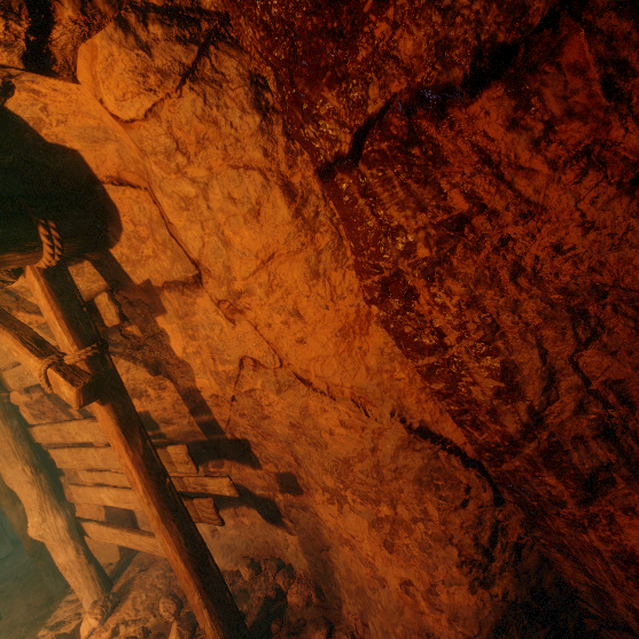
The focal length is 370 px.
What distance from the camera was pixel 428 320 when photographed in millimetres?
1699

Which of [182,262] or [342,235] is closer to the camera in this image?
[342,235]

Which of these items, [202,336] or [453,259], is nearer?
[453,259]

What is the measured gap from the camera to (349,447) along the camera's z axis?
243cm

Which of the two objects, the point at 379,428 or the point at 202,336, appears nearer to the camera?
the point at 379,428

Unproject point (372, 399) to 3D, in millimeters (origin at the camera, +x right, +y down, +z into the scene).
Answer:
(306, 464, 2134)

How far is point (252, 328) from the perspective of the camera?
2.51m

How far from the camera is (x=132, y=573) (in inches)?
187

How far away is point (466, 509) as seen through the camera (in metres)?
1.99

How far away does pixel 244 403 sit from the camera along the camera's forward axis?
298 cm

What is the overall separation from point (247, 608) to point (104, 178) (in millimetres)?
4194

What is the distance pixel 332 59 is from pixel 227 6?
1.83 feet

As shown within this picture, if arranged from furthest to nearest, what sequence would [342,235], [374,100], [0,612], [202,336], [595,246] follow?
[0,612] > [202,336] > [342,235] > [374,100] > [595,246]

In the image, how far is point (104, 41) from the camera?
1588 mm

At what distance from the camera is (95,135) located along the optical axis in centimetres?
227

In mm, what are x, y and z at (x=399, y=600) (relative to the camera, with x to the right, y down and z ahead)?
(512, 1791, 2364)

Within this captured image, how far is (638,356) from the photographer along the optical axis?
1.38 m

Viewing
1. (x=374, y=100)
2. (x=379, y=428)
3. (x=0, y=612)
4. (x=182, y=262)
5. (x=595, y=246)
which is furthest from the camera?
(x=0, y=612)

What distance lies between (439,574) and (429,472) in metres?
0.65

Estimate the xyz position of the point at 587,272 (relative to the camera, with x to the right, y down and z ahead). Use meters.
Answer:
(1.02, -0.18, 1.39)

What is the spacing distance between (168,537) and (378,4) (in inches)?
139

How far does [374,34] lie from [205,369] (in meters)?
2.53

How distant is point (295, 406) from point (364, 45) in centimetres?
211
